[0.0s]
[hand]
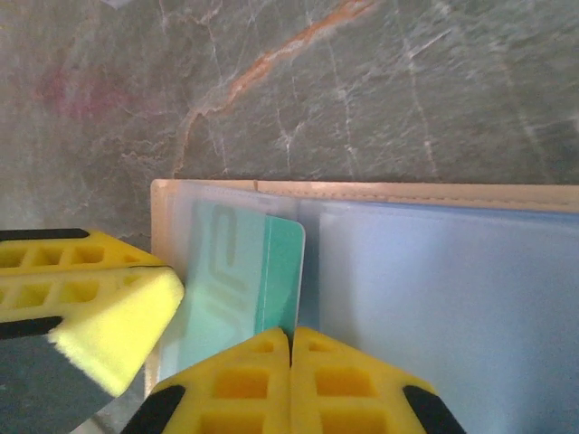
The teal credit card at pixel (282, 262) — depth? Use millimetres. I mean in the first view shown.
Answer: 97mm
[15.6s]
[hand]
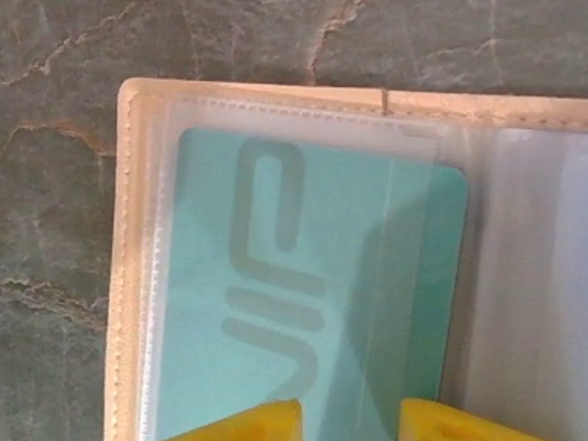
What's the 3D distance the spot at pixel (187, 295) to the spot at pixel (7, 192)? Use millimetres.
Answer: 76mm
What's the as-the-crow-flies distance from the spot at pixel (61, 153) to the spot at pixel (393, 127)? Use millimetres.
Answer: 93mm
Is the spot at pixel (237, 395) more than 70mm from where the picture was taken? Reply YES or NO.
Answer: YES
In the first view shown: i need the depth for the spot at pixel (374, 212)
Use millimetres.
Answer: 87mm
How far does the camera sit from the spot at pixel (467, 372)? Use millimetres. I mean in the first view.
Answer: 75mm
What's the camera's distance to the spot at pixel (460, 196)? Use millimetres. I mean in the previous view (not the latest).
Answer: 76mm
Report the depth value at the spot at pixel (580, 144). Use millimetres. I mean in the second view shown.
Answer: 79mm
